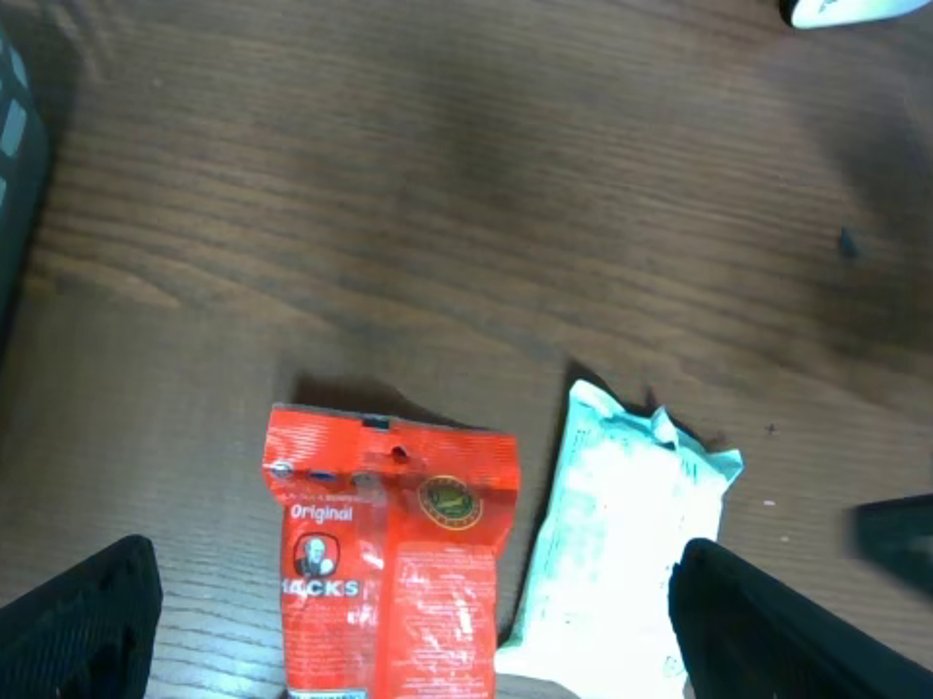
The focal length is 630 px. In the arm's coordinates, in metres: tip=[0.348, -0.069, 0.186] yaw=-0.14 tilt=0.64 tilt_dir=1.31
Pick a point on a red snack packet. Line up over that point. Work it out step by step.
Red snack packet: pixel (395, 488)
Going straight down, the gripper lands at: (368, 505)
Gap right in the image ≈ 0.011 m
Gap up in the image ≈ 0.007 m
Image right, in the arm's axes = (cos(yaw), sin(yaw)) = (cos(-0.14), sin(-0.14)) = (0.990, -0.140)
Image up, in the arm's axes = (-sin(yaw), cos(yaw)) = (0.140, 0.990)
Move = gap right × image right + gap up × image up = 0.011 × (0.990, -0.140) + 0.007 × (0.140, 0.990) = (0.012, 0.005) m
Goal = tip + move = (0.348, -0.069) + (0.012, 0.005) = (0.360, -0.064) m
Length of the move = √(0.012² + 0.005²) = 0.013 m
Already lined up (within 0.02 m)? 0.013 < 0.02, so yes
